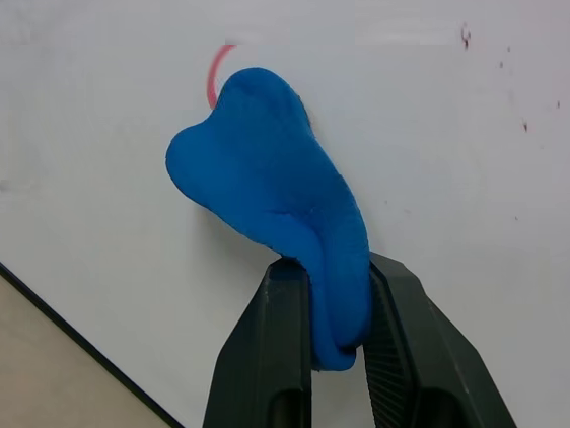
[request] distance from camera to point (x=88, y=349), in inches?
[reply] The depth is 6.0 inches.
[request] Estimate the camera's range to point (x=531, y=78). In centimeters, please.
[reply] Estimated at 9.7 centimeters.
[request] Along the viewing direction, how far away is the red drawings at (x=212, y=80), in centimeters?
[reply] That's 11.6 centimeters.
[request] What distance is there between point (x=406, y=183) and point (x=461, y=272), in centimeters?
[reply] approx 3.0 centimeters
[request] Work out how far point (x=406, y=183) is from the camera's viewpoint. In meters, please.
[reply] That's 0.108 meters.
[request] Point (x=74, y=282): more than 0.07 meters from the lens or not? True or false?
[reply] true
